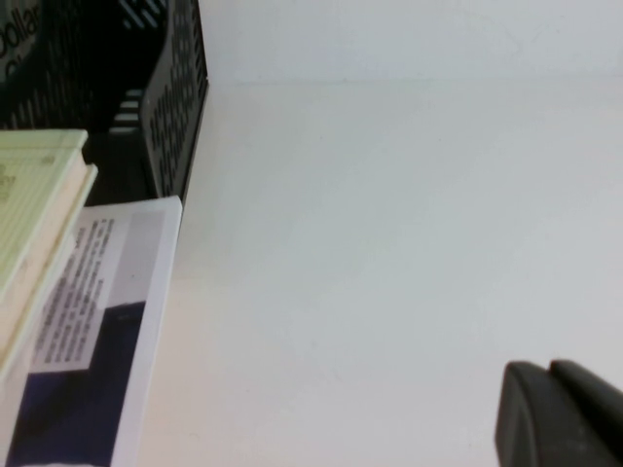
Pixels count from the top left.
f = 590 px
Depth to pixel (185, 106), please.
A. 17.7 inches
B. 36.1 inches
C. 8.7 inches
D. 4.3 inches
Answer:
A
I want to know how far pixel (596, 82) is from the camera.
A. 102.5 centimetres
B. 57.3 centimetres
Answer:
B
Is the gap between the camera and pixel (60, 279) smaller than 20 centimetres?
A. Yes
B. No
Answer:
B
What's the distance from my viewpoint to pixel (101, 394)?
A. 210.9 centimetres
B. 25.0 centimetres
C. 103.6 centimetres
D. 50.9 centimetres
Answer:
B
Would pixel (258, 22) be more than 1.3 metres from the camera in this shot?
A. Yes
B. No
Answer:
B
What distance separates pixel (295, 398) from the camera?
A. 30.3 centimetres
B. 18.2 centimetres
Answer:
A
